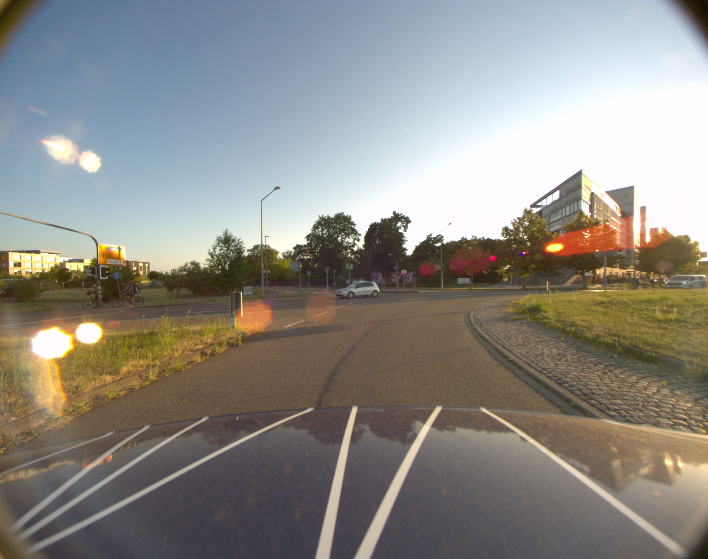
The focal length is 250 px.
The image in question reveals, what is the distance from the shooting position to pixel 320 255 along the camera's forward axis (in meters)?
66.6

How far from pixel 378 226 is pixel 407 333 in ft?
161

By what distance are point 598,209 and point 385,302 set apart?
9082cm

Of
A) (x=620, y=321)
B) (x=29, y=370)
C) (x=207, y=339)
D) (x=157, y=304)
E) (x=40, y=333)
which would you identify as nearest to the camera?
(x=29, y=370)

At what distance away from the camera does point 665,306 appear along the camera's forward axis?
931 centimetres

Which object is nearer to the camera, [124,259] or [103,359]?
[103,359]

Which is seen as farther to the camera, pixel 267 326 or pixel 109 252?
pixel 109 252

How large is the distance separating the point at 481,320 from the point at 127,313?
19.7 m

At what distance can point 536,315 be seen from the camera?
8998 mm

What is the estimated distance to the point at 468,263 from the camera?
40.0 m

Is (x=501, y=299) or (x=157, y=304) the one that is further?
(x=157, y=304)

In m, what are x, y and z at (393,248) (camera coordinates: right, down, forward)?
(7.78, -6.96, 51.21)

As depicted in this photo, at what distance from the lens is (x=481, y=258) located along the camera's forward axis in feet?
132

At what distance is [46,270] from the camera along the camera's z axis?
77218 millimetres

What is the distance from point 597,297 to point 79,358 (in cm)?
2220

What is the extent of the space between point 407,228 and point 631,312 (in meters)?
42.8

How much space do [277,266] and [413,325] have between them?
7097 cm

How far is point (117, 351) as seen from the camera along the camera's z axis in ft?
17.9

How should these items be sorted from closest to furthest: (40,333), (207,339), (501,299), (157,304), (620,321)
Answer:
(207,339), (620,321), (40,333), (501,299), (157,304)

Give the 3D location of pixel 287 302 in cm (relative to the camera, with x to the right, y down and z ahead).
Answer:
(-547, 165, 1993)

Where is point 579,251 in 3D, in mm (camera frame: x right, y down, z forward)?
(35253, -4833, 39140)

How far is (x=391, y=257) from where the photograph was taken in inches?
2066

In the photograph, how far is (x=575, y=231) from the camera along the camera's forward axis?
41186mm
